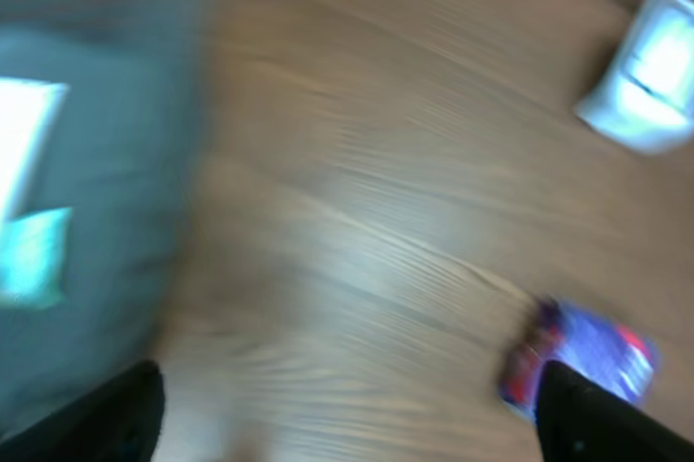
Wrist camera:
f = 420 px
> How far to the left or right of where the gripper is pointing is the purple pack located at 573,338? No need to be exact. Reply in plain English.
Roughly 23 cm to the right for the purple pack located at 573,338.
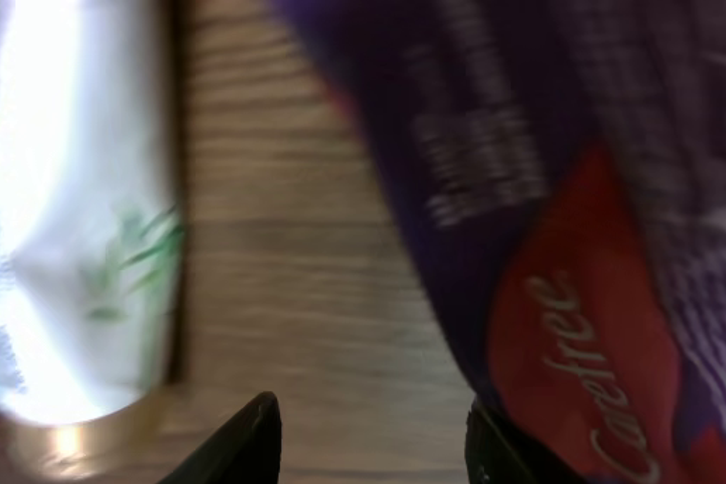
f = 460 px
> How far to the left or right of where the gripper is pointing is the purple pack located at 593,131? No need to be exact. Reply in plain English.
Roughly 5 cm to the right for the purple pack located at 593,131.
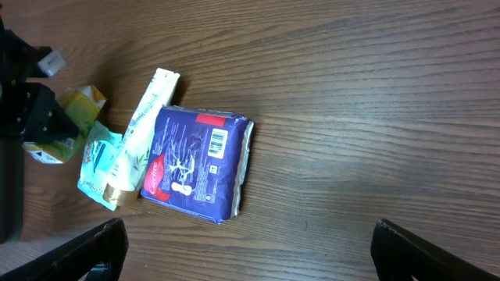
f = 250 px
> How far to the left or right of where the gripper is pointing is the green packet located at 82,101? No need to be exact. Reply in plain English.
Roughly 26 cm to the left for the green packet located at 82,101.
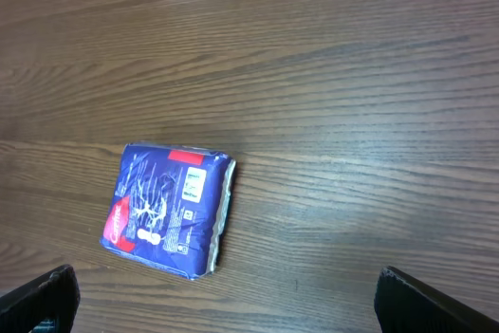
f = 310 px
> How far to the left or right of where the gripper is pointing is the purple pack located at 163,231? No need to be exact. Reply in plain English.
Roughly 6 cm to the left for the purple pack located at 163,231.
